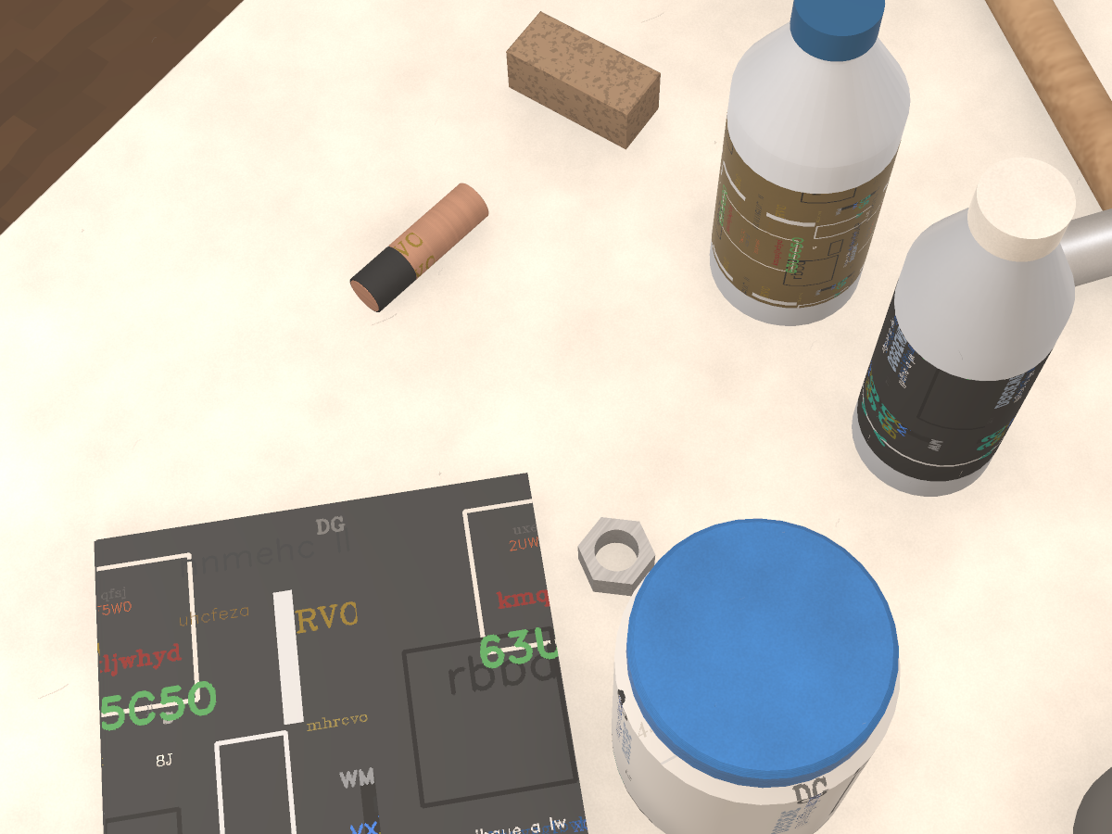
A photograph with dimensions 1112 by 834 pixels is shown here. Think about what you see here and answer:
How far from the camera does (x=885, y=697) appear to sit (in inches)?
18.30

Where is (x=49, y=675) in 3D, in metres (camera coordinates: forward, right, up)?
(0.589, -0.191, -0.097)

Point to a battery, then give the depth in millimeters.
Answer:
[419, 247], 649 millimeters

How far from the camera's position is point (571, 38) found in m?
0.684

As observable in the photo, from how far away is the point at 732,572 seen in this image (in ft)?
1.584

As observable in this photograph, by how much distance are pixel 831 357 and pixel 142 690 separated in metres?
0.301

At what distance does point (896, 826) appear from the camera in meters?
0.558

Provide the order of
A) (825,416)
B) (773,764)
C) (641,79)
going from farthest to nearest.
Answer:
(641,79) → (825,416) → (773,764)

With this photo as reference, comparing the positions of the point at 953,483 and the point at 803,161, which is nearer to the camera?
the point at 803,161

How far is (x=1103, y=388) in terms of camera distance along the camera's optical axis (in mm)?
633

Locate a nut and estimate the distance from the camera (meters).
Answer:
[615,535], 0.601 meters

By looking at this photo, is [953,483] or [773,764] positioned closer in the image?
[773,764]

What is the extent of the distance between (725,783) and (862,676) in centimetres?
5.2

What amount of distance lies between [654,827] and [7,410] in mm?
310

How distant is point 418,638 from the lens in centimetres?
57.8

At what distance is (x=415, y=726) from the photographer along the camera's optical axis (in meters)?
0.563

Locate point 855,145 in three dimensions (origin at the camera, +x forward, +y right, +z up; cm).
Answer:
(54.4, 10.5, 9.5)

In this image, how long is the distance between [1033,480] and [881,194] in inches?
5.14

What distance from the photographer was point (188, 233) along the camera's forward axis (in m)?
0.675
